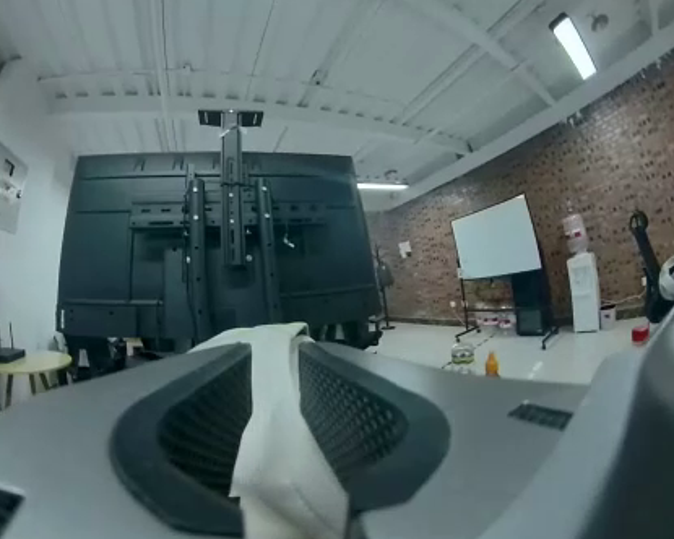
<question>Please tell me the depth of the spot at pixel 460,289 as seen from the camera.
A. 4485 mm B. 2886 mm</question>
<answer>A</answer>
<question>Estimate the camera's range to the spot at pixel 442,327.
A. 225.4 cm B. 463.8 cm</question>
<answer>B</answer>
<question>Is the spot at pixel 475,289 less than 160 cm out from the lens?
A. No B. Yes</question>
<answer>A</answer>
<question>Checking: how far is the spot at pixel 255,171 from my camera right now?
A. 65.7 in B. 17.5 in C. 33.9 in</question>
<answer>C</answer>
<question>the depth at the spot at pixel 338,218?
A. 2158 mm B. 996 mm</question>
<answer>B</answer>
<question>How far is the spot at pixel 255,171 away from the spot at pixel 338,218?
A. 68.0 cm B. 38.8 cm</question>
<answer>B</answer>
